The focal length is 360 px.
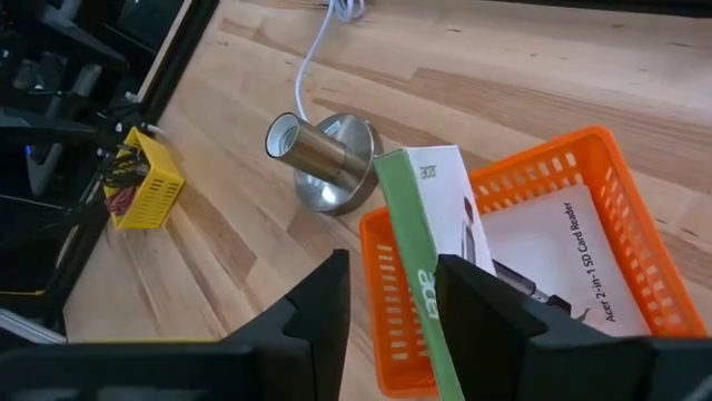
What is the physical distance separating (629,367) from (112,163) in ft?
2.223

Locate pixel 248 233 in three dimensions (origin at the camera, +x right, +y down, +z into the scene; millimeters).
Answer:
(-134, 36, 422)

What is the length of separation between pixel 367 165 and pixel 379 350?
15.8 cm

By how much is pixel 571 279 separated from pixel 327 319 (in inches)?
7.07

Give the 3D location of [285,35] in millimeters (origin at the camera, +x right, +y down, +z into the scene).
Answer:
(-107, -230, 494)

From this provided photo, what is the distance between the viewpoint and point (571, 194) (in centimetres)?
21.1

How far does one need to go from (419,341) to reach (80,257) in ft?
2.521

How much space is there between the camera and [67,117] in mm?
576

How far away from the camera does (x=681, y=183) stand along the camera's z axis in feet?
0.652

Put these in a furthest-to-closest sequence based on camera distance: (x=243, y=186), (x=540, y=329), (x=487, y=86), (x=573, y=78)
(x=243, y=186), (x=487, y=86), (x=573, y=78), (x=540, y=329)

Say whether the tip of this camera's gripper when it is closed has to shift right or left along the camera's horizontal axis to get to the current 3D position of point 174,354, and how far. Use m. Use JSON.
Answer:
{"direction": "left", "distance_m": 0.029}

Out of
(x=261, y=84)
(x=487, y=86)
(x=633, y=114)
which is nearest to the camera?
(x=633, y=114)

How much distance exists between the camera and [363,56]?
385 mm

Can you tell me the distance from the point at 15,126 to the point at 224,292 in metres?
0.246

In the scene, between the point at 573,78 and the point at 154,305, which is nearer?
the point at 573,78

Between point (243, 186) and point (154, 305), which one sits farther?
point (154, 305)

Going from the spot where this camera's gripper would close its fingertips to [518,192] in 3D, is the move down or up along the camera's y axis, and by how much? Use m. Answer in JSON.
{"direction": "up", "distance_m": 0.025}

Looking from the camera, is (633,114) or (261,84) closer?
(633,114)

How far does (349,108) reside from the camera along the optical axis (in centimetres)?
37.6

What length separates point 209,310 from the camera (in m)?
0.426

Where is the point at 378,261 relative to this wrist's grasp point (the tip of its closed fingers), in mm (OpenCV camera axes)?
(0, 21, 135)

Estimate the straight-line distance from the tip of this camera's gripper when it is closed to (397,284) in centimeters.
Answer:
14.3

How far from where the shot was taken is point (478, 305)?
0.242 feet

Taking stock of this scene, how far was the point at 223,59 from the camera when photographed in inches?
23.24

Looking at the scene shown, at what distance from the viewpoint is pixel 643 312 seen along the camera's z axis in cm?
17.8

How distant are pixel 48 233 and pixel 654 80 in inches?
34.72

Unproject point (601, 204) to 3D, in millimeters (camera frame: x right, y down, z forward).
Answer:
(132, 1, 200)
